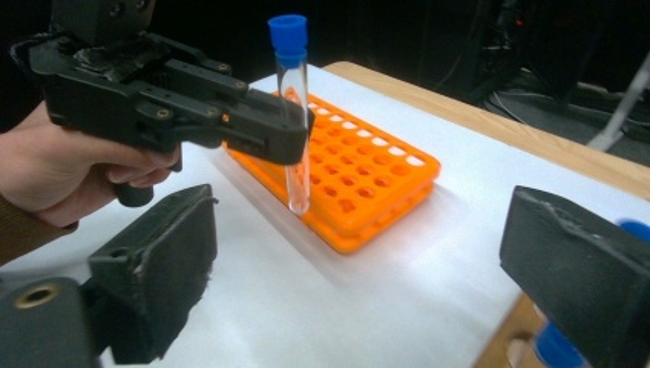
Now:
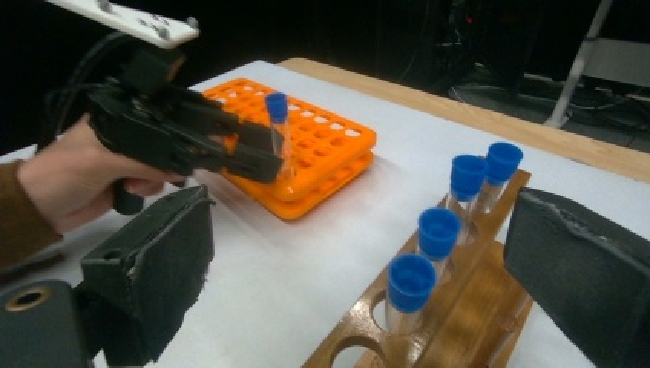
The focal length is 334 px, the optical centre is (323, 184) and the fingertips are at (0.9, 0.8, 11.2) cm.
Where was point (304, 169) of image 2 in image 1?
[365, 201]
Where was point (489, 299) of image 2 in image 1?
out of view
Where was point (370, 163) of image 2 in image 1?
[430, 193]
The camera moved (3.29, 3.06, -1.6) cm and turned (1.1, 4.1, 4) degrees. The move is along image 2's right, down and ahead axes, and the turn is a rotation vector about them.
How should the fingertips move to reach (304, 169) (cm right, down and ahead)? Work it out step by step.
Match in image 1: (365, 201)
Lens distortion: small
Corrected for the turn = (365, 201) rotated by (-1.1, -4.1, -4) degrees = (342, 205)
Disparity in x = 342 - 304 = 38 px
Pixels from centre = 342 - 323 = 19 px
Depth = (focal length * move right - pixels from centre * move ahead) / disparity = (334 * 3.29 - 19 * (-1.6)) / 38 = (1098.86 - (-30.4)) / 38 = 1129.26 / 38 = 29.7 cm
Right of the camera = (x - centre x) * depth / focal length = (304 - 323) * 29.7 / 334 = -1.7 cm
Down from the camera = (y - centre y) * depth / focal length = (169 - 184) * 29.7 / 334 = -1.3 cm
From the fingertips = (right, down, depth) - fingertips = (-1.7, -1.3, 29.7) - (0.9, 0.8, 11.2) = (-2.6, -2.1, 18.5) cm
Between the fingers? no
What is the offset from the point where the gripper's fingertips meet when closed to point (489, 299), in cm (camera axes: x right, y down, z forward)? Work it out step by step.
Match in image 1: out of view, so can't triangulate
Depth by eye ~ 22.1 cm
Right of the camera = (x - centre x) * depth / focal length = (489 - 323) * 22.1 / 334 = 11.0 cm
Down from the camera = (y - centre y) * depth / focal length = (299 - 184) * 22.1 / 334 = 7.6 cm
From the fingertips = (right, down, depth) - fingertips = (11.0, 7.6, 22.1) - (0.9, 0.8, 11.2) = (10.1, 6.8, 10.9) cm
Between the fingers? no
